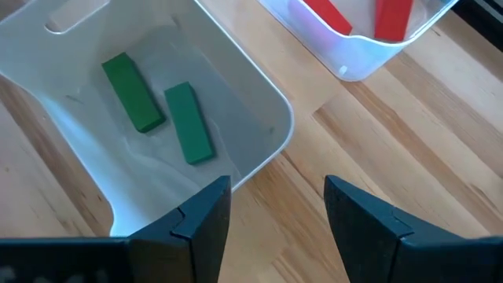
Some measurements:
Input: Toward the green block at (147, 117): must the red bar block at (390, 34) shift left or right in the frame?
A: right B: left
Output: B
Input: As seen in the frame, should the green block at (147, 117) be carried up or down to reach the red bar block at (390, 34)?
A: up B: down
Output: A
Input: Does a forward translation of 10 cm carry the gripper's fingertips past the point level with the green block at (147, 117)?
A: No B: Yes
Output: A
